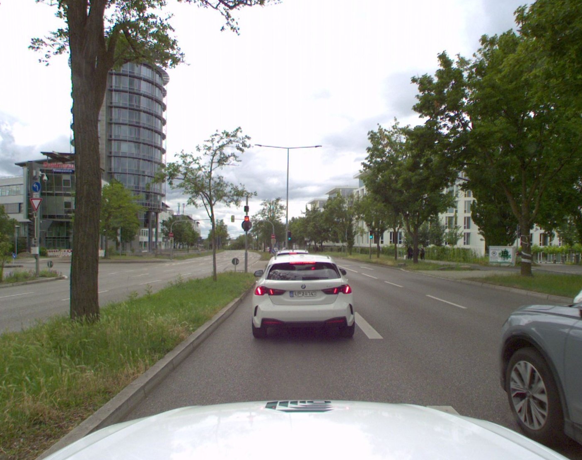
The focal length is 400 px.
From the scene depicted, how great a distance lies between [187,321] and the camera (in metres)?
7.42

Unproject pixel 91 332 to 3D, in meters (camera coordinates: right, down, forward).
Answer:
(-2.67, 1.36, 5.34)

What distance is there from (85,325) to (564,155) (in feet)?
60.1

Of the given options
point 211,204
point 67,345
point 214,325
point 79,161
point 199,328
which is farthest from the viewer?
point 211,204

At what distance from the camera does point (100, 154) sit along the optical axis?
21.9 ft

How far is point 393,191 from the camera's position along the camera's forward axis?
33777 mm

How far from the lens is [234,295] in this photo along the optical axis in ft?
39.2

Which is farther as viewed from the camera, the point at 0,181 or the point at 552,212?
the point at 0,181

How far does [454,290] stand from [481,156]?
30.9ft

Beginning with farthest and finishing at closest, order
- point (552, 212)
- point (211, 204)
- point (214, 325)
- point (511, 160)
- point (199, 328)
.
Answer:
1. point (552, 212)
2. point (511, 160)
3. point (211, 204)
4. point (214, 325)
5. point (199, 328)

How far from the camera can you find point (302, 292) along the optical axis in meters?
6.67

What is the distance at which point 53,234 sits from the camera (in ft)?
243

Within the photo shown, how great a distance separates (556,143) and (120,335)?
16332 mm

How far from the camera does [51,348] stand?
4.78m

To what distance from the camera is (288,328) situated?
7.17 m

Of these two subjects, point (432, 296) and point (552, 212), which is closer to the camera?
point (432, 296)

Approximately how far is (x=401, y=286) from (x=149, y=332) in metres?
12.1

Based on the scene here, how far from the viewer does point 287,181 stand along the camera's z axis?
39251mm

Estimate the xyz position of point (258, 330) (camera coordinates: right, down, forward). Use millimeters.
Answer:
(-545, 1668, 6684)

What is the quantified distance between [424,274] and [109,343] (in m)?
20.2

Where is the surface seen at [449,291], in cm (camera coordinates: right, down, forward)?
(554, 215, 1392)

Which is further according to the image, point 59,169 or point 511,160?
point 59,169

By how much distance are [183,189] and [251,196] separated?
9.22 ft
